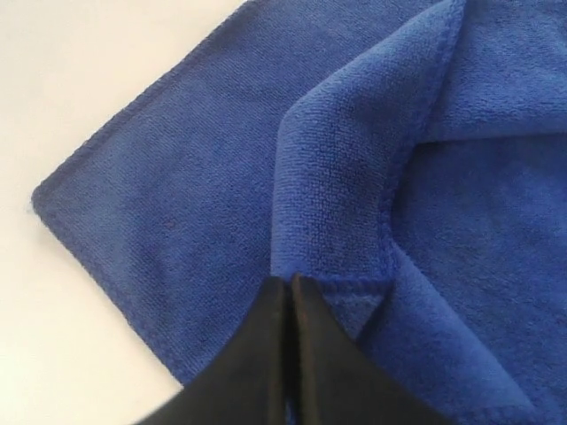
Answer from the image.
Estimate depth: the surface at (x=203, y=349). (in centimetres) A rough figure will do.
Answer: 16 cm
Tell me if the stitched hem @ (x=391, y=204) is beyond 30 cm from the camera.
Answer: no
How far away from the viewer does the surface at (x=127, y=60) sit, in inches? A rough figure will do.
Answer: 9 in
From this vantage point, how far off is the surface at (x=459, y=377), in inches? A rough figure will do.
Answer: 6 in
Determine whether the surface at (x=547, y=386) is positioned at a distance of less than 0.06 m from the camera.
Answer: no
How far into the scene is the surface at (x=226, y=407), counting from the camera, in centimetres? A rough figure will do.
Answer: 6 cm
